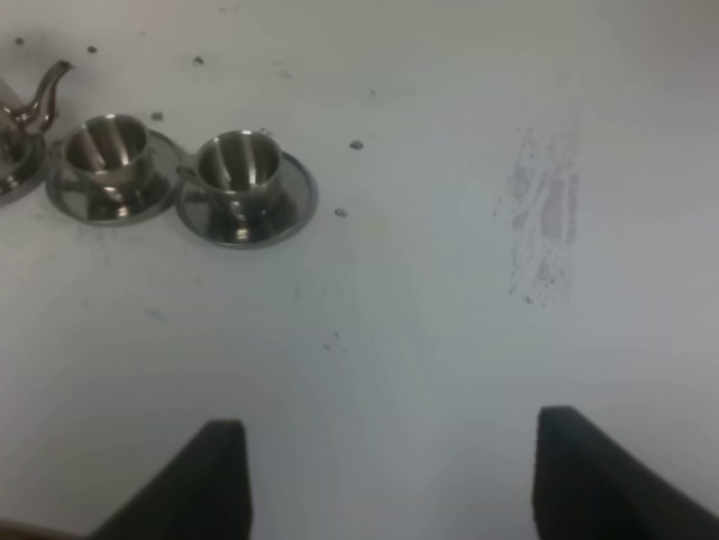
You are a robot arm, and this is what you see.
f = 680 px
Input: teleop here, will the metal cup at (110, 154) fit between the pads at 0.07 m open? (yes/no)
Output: Yes
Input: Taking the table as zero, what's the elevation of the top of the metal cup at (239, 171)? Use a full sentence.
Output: Measured up from the table, the highest point of the metal cup at (239, 171) is at 0.042 m.
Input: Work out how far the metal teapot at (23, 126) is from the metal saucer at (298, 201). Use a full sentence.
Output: Between the metal teapot at (23, 126) and the metal saucer at (298, 201), the distance is 0.207 m.
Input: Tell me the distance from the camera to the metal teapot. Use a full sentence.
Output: The metal teapot lies at roughly 0.495 m from the camera.
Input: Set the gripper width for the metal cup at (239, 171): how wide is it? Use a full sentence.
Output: The real-world width of the metal cup at (239, 171) is close to 0.059 m.
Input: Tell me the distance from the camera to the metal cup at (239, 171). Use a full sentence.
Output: The distance between the lens and the metal cup at (239, 171) is 0.467 m.
